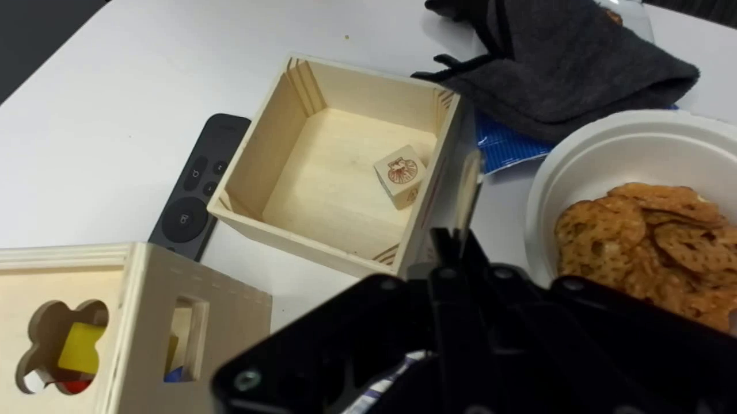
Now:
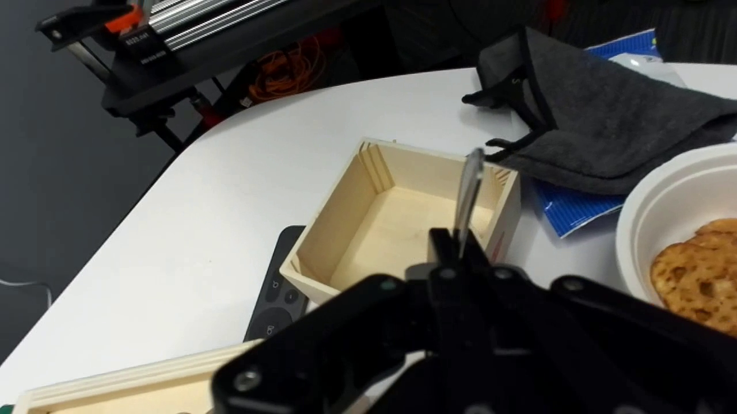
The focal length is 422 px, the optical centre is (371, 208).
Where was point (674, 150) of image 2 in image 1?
[613, 107]
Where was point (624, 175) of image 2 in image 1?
[559, 122]
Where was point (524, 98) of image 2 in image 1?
[487, 17]
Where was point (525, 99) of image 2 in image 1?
[488, 18]
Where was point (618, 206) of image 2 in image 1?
[544, 154]
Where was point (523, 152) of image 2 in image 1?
[466, 76]
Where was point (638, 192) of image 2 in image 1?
[565, 144]
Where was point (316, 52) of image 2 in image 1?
out of view
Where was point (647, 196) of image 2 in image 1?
[572, 150]
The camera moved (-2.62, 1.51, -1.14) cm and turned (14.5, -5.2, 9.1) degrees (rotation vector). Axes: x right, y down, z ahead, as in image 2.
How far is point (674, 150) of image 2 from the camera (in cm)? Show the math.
Match in image 1: (613, 107)
Lens distortion: small
Corrected for the turn = (613, 107) rotated by (-14.5, 5.2, -9.1) degrees = (644, 172)
Parallax in x = 644 - 674 = -30 px
Pixels from centre = 644 - 371 = 273 px
Depth = (focal length × move right - pixels from centre × move ahead) / parallax = (422 × (-2.62) - 273 × (-1.14)) / (-30) = (-1105.64 - (-311.22)) / (-30) = -794.42 / (-30) = 26.5 cm
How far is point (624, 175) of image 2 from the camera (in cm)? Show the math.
Match in image 1: (559, 122)
Lens distortion: small
Corrected for the turn = (559, 122) rotated by (-14.5, 5.2, -9.1) degrees = (593, 196)
Parallax in x = 593 - 624 = -31 px
Pixels from centre = 593 - 371 = 222 px
Depth = (focal length × move right - pixels from centre × move ahead) / parallax = (422 × (-2.62) - 222 × (-1.14)) / (-31) = (-1105.64 - (-253.08)) / (-31) = -852.56 / (-31) = 27.5 cm
